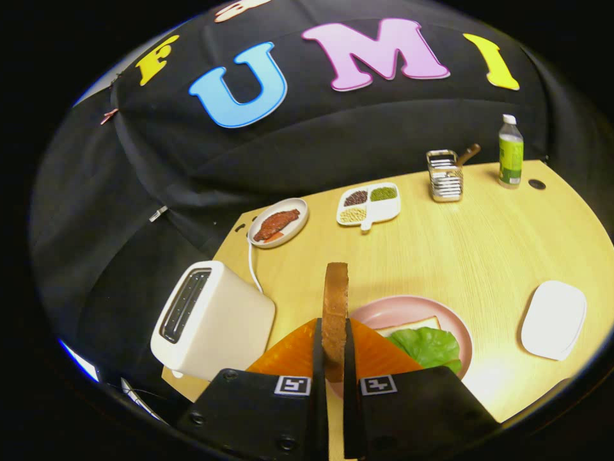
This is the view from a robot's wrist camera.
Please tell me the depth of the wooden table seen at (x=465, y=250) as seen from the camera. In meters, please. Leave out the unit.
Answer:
0.29
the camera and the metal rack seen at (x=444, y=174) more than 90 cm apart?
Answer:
No.
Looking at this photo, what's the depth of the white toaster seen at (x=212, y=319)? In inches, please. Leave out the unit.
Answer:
9
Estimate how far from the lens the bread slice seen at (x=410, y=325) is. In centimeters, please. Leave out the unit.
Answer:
23
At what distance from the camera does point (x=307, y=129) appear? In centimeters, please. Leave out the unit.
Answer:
59
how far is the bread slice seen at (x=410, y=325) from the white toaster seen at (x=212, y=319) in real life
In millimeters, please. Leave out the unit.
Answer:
266
